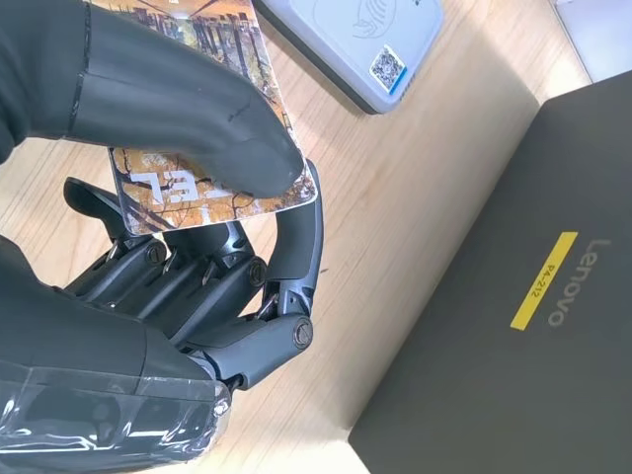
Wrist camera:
<question>Which lies at a shorter distance from the camera: the spot at pixel (557, 271) or the spot at pixel (605, 50)?</question>
<answer>The spot at pixel (557, 271)</answer>
<question>In three-dimensional space, how far apart are the spot at pixel (557, 271) and the spot at pixel (299, 385)? Answer in m. Roughly is fine.</question>
<answer>0.19 metres</answer>
<question>Check the photo: how much farther is the spot at pixel (545, 74) than the spot at pixel (370, 70)? Answer in m. Roughly is fine.</question>
<answer>0.13 metres</answer>
<question>For this image, determine the depth of the spot at pixel (375, 271). Answer in m. Roughly is fine.</question>
<answer>0.34 metres</answer>
<question>Work out whether the spot at pixel (299, 385) or the spot at pixel (523, 129) is the more distant one.</question>
<answer>The spot at pixel (523, 129)</answer>
